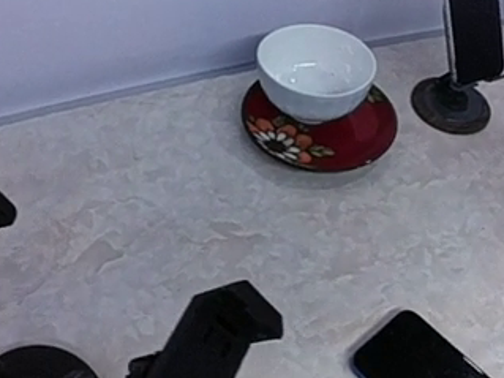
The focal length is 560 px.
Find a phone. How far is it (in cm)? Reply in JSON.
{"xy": [422, 377], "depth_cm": 38.7}
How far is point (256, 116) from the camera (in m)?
0.56
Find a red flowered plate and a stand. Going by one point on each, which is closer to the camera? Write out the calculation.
Red flowered plate: pixel (349, 143), depth ≈ 55.9 cm
Stand: pixel (451, 108), depth ≈ 62.1 cm
Depths: 55.9 < 62.1
Closer: red flowered plate
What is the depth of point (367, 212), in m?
0.51
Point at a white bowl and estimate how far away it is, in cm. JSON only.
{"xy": [318, 71], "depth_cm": 58.9}
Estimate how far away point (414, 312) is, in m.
0.44
